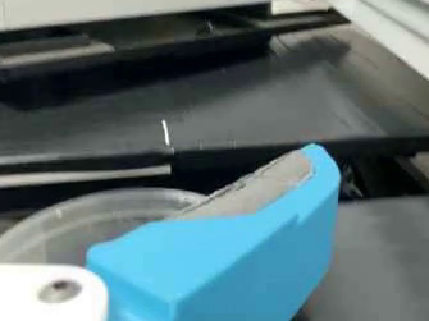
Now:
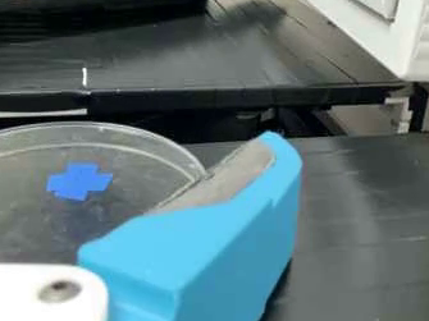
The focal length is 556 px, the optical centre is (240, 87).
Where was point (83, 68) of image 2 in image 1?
[163, 123]
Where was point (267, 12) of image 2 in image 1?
[330, 48]
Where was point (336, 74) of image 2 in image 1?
[418, 120]
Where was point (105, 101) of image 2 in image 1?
[188, 158]
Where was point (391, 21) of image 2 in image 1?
out of view
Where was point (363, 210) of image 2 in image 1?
out of view
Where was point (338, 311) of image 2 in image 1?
out of view
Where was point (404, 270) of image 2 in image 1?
out of view
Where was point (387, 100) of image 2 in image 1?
out of view
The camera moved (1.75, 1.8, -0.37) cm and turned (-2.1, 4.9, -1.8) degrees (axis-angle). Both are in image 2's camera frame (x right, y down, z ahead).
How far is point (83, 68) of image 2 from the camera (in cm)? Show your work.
Same point in image 1: (163, 123)
Lens distortion: small
With the camera's turn undone = (163, 123) rotated by (2.1, -4.9, 1.8) degrees = (113, 100)
Disparity in y = 100 − 68 = 32 px
Pixels from centre = 100 − 87 = 13 px
Depth = (focal length × move down − pixels from centre × move ahead) ÷ disparity = (556 × 1.8 − 13 × (-0.37)) ÷ 32 = (1000.8 − (-4.81)) ÷ 32 = 1005.61 ÷ 32 = 31.4 cm
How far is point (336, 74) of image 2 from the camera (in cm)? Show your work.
Same point in image 1: (418, 120)
Lens distortion: small
With the camera's turn undone = (418, 120) rotated by (2.1, -4.9, 1.8) degrees = (366, 104)
Disparity in x = 366 − 336 = 30 px
Pixels from centre = 366 − 240 = 126 px
Depth = (focal length × move right − pixels from centre × move ahead) ÷ disparity = (556 × 1.75 − 126 × (-0.37)) ÷ 30 = (973 − (-46.62)) ÷ 30 = 1019.62 ÷ 30 = 34.0 cm
